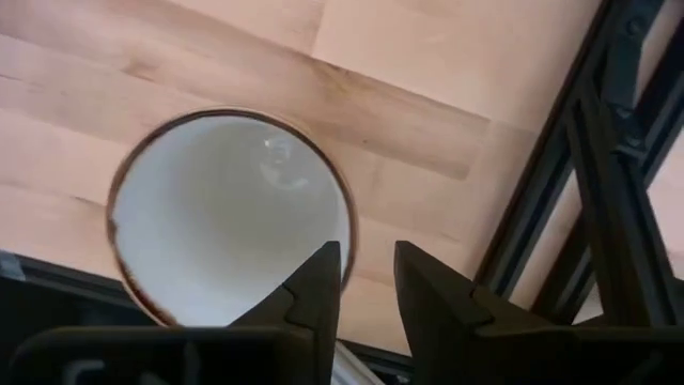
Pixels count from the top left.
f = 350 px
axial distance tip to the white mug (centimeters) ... 11.2
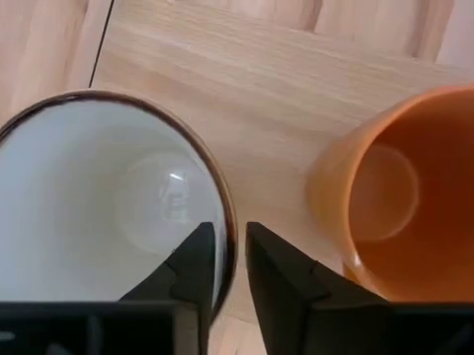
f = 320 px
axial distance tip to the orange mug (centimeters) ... 9.4
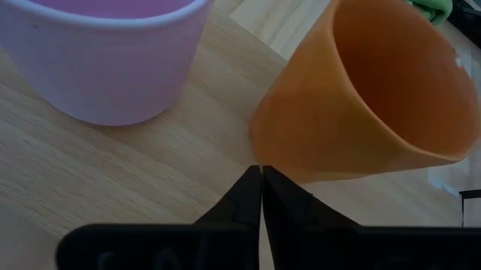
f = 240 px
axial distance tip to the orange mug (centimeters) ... 5.0
